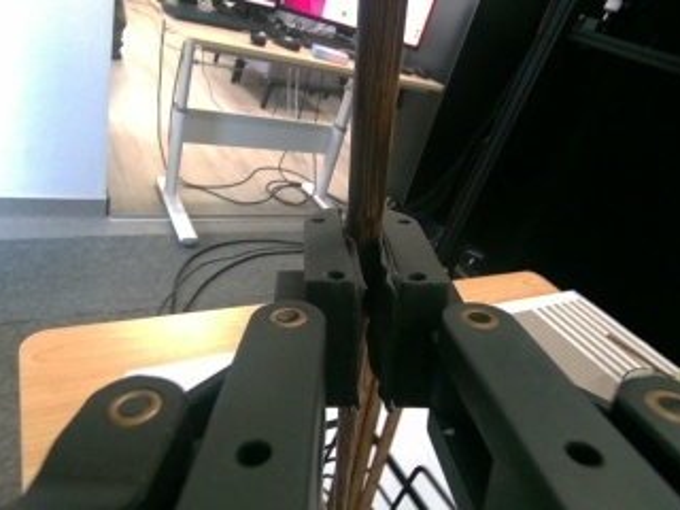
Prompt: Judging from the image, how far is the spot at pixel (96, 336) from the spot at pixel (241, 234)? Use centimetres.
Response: 144.9 centimetres

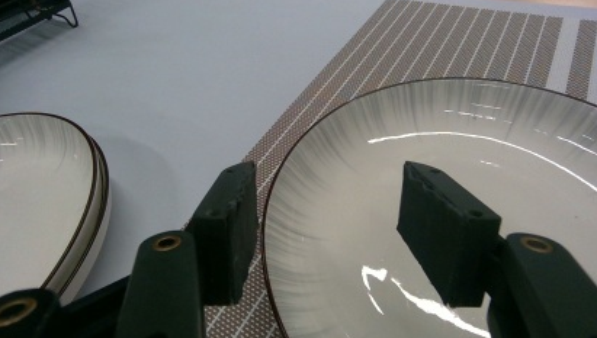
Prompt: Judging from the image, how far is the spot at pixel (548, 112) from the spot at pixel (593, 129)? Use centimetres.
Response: 2.0 centimetres

